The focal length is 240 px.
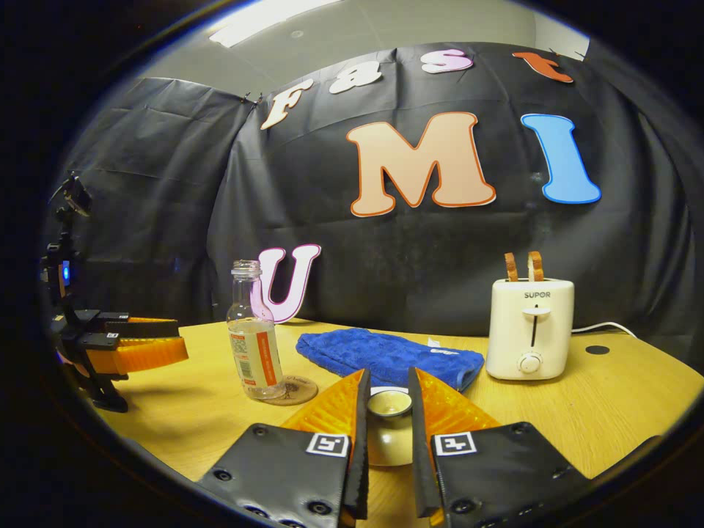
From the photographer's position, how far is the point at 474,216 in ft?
1.635

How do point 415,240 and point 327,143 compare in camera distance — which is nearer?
point 415,240

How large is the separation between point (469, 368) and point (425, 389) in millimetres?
215

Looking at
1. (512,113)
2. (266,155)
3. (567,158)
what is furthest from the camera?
(266,155)

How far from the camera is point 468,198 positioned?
50.0 centimetres

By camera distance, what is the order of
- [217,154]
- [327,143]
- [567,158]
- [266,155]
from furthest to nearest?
[217,154] > [266,155] > [327,143] > [567,158]

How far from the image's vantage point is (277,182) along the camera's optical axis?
2.767ft

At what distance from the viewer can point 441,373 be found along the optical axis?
25.2 cm

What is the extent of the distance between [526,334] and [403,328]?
41.5 centimetres

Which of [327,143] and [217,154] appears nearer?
[327,143]

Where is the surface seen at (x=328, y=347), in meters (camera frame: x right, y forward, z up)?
(-0.049, 0.418, -0.176)

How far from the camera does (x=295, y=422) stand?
0.074m

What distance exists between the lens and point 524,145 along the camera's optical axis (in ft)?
1.336

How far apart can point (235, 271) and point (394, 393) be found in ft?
0.773

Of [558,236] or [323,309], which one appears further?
[323,309]

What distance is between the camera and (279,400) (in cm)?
25.6

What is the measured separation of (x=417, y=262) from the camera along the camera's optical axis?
589 millimetres

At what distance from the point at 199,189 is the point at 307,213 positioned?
0.683m

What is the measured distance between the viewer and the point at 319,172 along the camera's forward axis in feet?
2.389

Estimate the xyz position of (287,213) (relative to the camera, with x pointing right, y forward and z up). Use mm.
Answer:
(-236, 814, 206)

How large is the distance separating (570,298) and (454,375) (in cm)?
19.7

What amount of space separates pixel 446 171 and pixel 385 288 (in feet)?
1.301

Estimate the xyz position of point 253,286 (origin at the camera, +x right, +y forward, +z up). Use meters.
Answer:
(-0.124, 0.275, -0.030)
